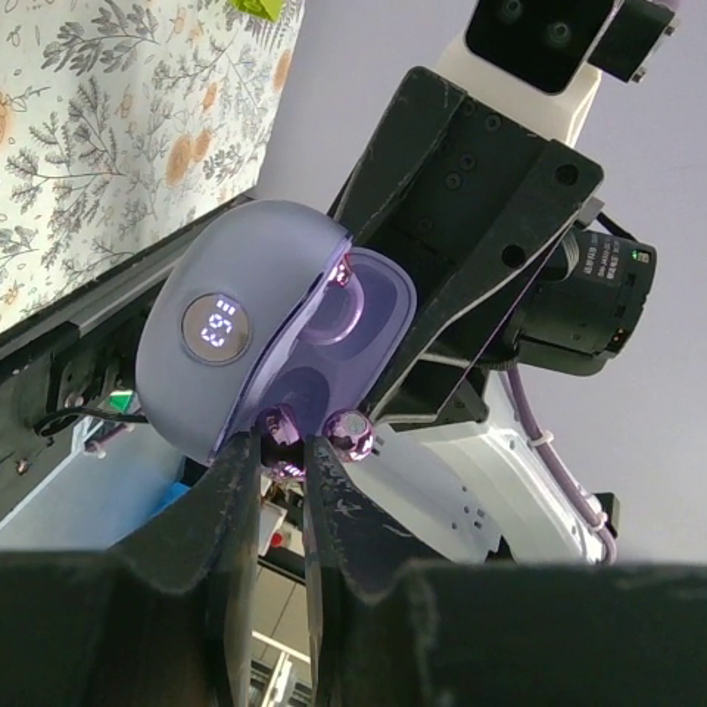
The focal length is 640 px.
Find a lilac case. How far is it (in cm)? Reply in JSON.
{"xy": [220, 332], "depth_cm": 13.6}
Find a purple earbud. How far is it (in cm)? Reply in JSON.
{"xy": [279, 427], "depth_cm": 15.0}
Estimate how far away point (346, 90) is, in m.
0.662
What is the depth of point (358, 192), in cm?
20.1
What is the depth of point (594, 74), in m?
0.219
